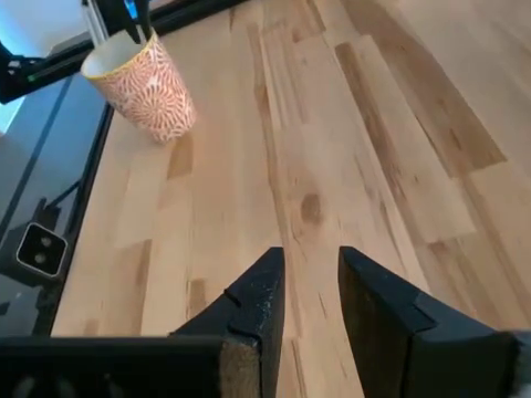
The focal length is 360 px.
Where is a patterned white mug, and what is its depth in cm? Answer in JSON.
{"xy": [129, 67], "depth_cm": 35.0}
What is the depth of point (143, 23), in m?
0.350
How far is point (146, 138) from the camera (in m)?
0.444
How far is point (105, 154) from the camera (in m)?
0.454
